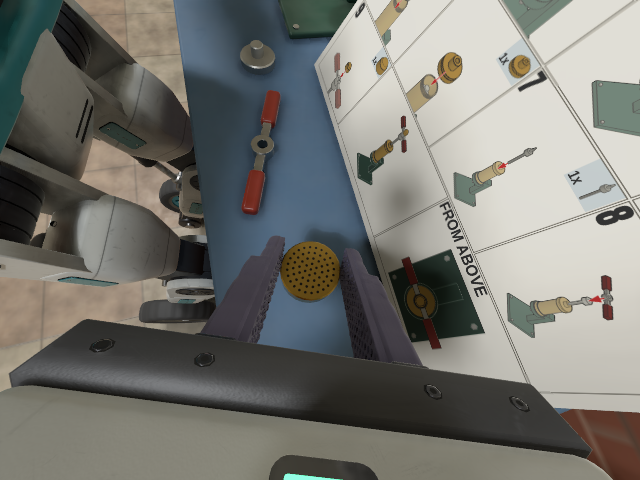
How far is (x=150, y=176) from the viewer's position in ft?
3.56

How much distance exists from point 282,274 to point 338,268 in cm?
4.3

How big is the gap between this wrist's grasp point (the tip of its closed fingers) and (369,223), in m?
0.11

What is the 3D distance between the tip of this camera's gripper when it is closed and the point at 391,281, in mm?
105

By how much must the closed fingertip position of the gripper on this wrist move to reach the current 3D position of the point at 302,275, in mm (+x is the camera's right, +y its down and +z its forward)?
(-7, 13, -7)

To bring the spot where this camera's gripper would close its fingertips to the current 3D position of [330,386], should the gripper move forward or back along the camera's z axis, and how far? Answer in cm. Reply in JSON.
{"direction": "back", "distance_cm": 14.2}

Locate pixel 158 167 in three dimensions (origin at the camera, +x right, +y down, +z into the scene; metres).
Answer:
(-0.394, -0.177, 0.660)

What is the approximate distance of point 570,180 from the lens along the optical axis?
0.555 feet

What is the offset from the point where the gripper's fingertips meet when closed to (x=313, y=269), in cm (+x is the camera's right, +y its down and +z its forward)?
(0.1, 0.9, -0.4)

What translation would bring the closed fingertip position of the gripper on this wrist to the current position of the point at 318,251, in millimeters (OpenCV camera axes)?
(4, -4, 1)

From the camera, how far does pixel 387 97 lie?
0.28m

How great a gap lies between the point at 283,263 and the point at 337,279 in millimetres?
42

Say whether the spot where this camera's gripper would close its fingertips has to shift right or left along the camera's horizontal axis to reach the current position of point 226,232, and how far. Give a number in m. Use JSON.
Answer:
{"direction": "left", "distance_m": 0.093}

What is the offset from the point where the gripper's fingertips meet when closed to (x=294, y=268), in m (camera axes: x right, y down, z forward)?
(-0.013, 0.008, -0.006)

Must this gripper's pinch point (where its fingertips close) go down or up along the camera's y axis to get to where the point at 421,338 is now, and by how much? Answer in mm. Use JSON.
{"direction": "down", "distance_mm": 77}

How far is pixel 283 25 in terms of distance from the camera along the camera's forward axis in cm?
39.8

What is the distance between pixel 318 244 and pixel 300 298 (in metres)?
0.04

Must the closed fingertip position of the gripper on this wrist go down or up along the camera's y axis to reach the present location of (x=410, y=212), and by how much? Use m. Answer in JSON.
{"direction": "up", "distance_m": 0.039}

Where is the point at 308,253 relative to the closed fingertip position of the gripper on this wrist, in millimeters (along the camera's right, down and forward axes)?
(-3, -3, -1)

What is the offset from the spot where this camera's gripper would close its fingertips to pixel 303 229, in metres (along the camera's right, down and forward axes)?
(-0.013, -0.024, 0.088)
